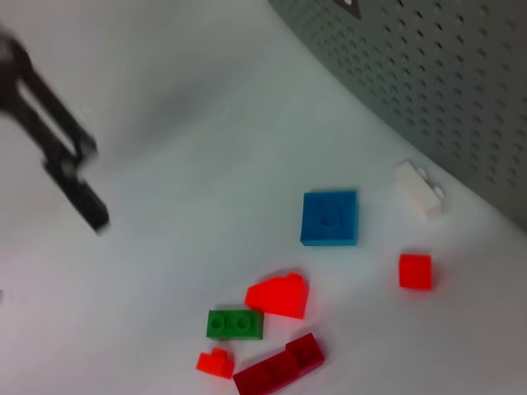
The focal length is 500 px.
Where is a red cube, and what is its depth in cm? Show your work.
Location: (414, 267)
Edge pixels: (415, 255), (415, 289)
Size in pixels = 289 - 255 = 34 px
Physical size: about 1.8 cm
Distance from the camera = focal length * physical size / size in pixels = 500 * 1.8 / 34 = 26.5 cm
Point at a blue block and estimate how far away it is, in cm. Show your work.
Location: (330, 217)
Edge pixels: (302, 218), (357, 218)
Size in pixels = 357 - 302 = 55 px
Physical size: about 3.3 cm
Distance from the camera = focal length * physical size / size in pixels = 500 * 3.3 / 55 = 30.0 cm
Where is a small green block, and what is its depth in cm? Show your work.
Location: (227, 324)
Edge pixels: (207, 324), (263, 324)
Size in pixels = 263 - 207 = 56 px
Physical size: about 3.3 cm
Distance from the camera = focal length * physical size / size in pixels = 500 * 3.3 / 56 = 29.5 cm
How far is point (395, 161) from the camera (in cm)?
30.6
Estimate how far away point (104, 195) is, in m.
0.37
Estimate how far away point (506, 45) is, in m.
0.17
